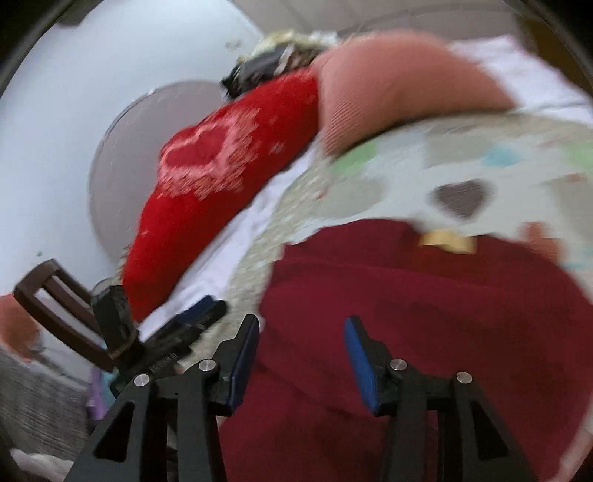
(1) What's the distance from my viewpoint to the spot at pixel (398,123)? Use metres.
Solution: 0.329
(2) How far into the scene is the spot at pixel (234,387), counting from the camera? Use metres.
Solution: 0.069
(3) what depth is the spot at pixel (119,213) at
Use metres.
Solution: 1.020
(4) Can you see whether the spot at pixel (169,185) or the spot at pixel (444,155) is farther from the camera?
Solution: spot at pixel (169,185)
(5) Give me the range from the camera to the spot at pixel (123,319). Use metres.
Solution: 0.185
(6) What distance separates the spot at pixel (393,203) from the camera? Use metres.
Solution: 0.277
(7) How far apart are the spot at pixel (393,203) and the spot at pixel (234,387) in real space, point to point? Use metres.
Solution: 0.283
(8) distance from the spot at pixel (123,319) to the spot at pixel (444,155)? Use metres.
Solution: 0.456
